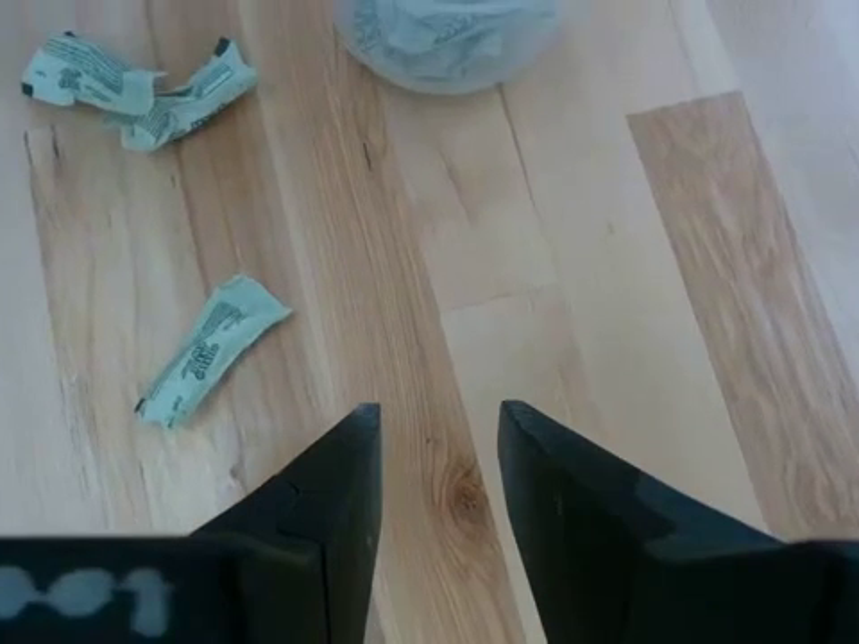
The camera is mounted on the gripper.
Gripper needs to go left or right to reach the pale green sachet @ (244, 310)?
left
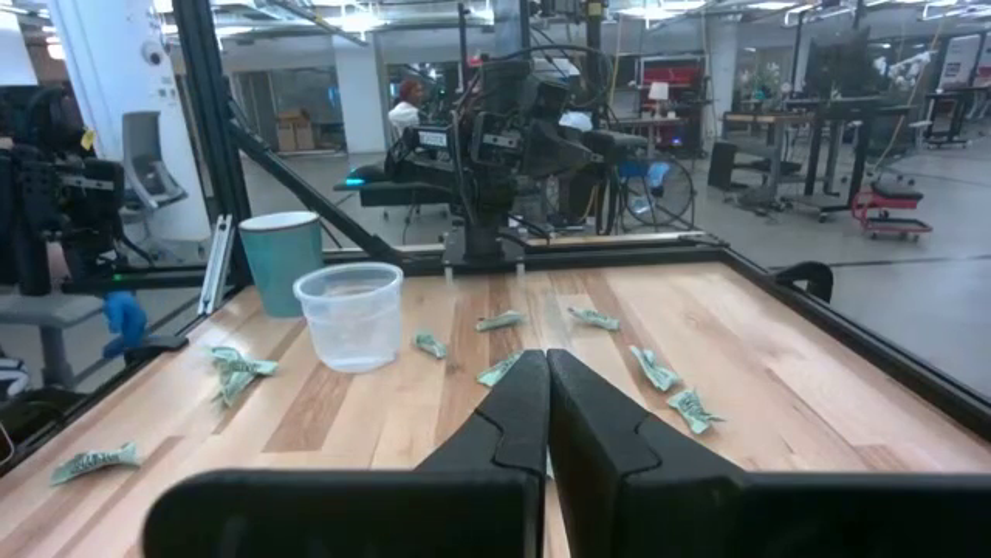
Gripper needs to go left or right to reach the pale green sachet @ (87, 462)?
left
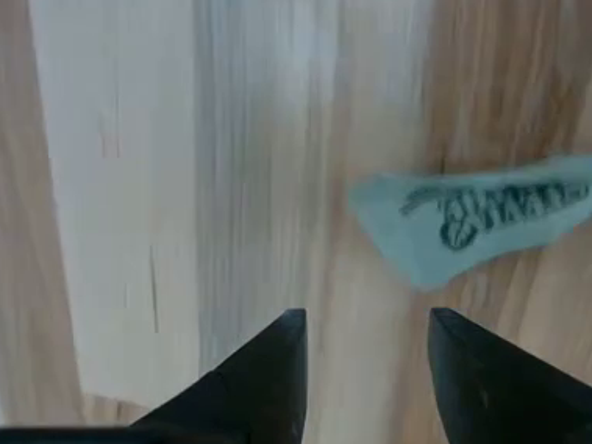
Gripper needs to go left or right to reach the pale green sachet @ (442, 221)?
right
